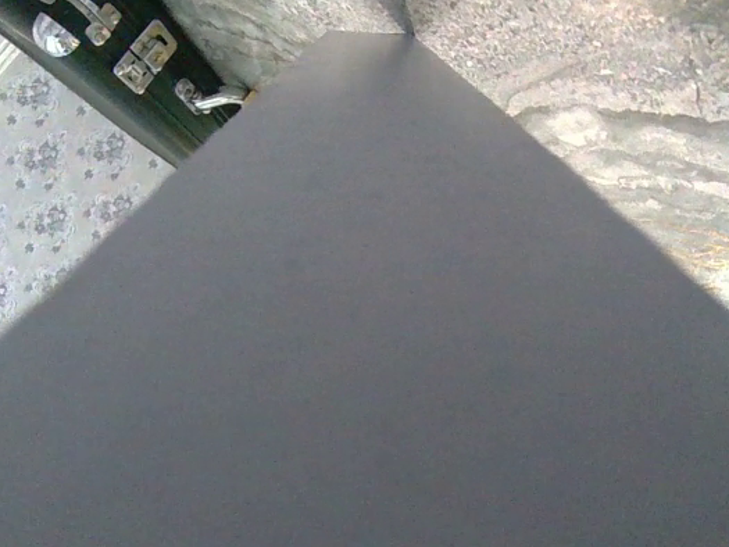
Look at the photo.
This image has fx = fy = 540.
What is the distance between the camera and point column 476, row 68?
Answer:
17.0 cm.
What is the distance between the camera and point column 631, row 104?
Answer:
13.8 cm.
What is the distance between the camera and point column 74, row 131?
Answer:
76.1 cm.
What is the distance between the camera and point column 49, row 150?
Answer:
75.6 cm.
